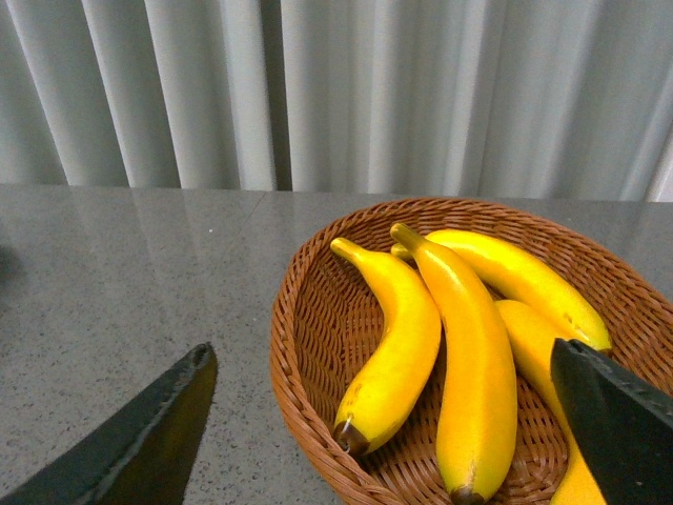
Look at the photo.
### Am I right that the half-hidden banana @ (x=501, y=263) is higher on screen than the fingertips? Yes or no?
Yes.

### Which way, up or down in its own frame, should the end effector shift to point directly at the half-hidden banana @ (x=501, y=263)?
It's down.

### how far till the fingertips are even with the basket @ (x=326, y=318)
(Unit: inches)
Estimated 7.1 in.

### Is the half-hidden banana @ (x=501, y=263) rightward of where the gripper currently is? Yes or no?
yes

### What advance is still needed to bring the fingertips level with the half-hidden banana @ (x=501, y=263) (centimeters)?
23.2 cm or so.

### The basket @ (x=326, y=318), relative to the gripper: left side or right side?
Hmm, left.

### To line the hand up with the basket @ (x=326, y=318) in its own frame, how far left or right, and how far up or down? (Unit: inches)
Move the gripper 0.7 in left and 5.2 in down.

